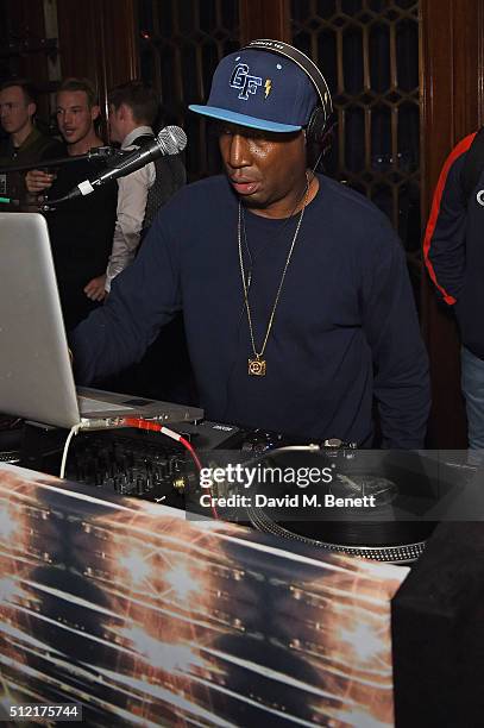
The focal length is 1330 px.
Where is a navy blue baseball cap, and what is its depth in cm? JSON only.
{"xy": [261, 92], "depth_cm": 226.9}
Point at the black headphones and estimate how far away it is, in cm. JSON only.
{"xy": [313, 76], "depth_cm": 231.5}
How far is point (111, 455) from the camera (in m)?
1.989
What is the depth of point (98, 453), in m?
1.993
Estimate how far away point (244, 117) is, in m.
2.260
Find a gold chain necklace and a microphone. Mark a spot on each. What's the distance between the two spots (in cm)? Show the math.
Gold chain necklace: pixel (258, 355), depth ~ 246.9 cm
Microphone: pixel (132, 162), depth ~ 203.4 cm
Difference across the image ~ 35.3 cm
Depth difference = 246.9 - 203.4 = 43.5 cm
Straight-line distance = sqrt(difference across the image**2 + depth difference**2) = sqrt(35.3**2 + 43.5**2) = 56.0 cm
